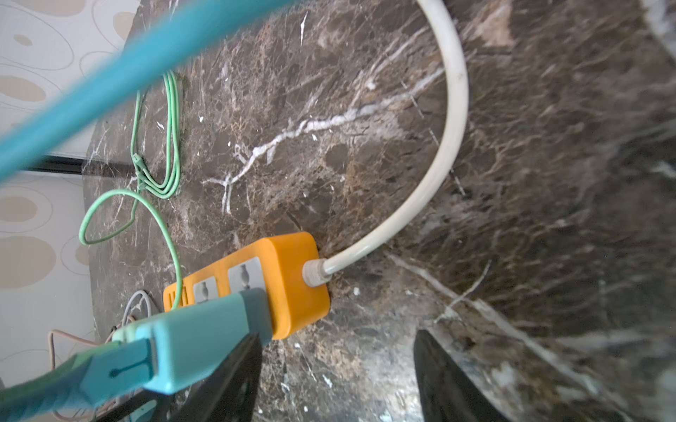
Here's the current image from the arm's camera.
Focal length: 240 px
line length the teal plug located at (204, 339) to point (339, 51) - 14.9cm
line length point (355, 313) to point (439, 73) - 11.7cm
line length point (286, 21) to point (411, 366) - 20.5cm
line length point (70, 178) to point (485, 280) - 91.7cm
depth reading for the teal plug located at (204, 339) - 9.5cm
